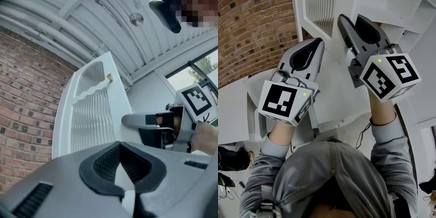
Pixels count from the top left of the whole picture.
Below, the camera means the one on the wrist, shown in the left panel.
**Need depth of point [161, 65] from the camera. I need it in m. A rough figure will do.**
1.33 metres

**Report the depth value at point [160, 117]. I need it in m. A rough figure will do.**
0.11 metres

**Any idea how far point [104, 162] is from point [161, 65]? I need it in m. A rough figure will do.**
2.14 metres

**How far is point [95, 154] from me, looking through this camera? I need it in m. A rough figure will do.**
0.07 metres

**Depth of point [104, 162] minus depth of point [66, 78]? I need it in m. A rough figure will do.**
-0.75 metres

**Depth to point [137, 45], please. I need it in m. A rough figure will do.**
1.11 metres

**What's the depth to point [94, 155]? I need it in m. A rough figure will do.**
0.07 metres

